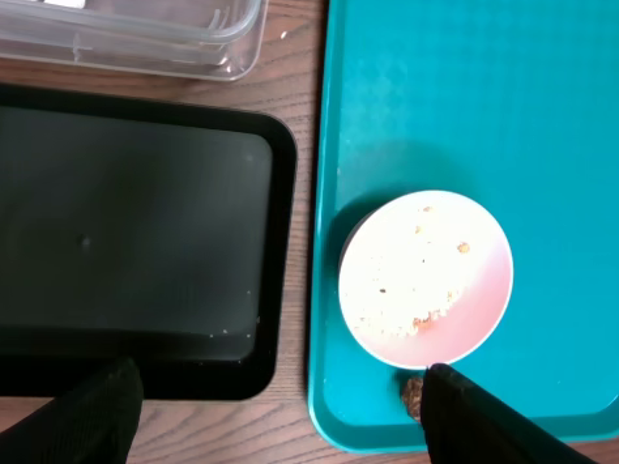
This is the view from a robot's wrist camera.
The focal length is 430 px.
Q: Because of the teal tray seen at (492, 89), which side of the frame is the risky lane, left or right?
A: Right
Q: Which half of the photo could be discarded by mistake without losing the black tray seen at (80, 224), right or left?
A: Right
